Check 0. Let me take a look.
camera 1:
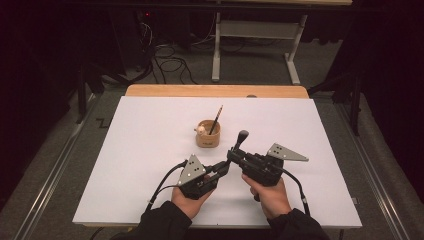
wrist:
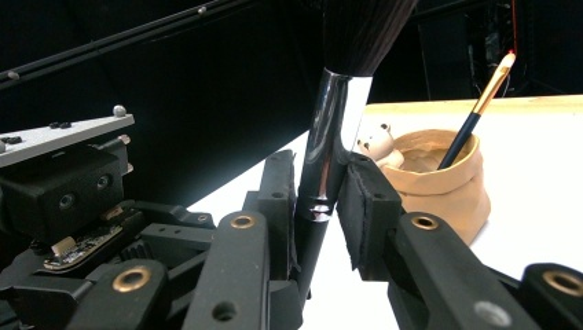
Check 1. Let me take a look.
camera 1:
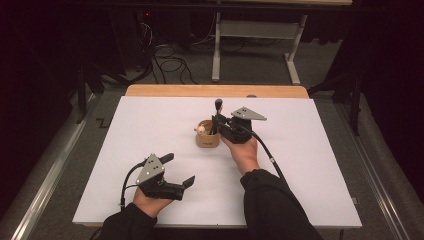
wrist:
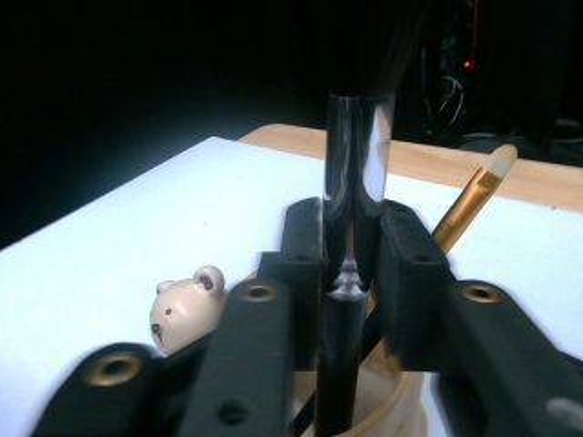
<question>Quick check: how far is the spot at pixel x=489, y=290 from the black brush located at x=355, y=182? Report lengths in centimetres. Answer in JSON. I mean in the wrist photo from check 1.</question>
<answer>{"estimate_cm": 3.4}</answer>
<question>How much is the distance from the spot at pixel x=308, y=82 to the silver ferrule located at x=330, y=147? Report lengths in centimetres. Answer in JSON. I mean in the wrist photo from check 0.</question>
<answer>{"estimate_cm": 139.2}</answer>
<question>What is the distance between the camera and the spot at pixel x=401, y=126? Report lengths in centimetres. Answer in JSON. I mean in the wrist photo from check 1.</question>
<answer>{"estimate_cm": 151.4}</answer>
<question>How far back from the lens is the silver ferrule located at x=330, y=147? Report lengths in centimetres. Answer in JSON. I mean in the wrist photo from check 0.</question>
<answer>{"estimate_cm": 8.5}</answer>
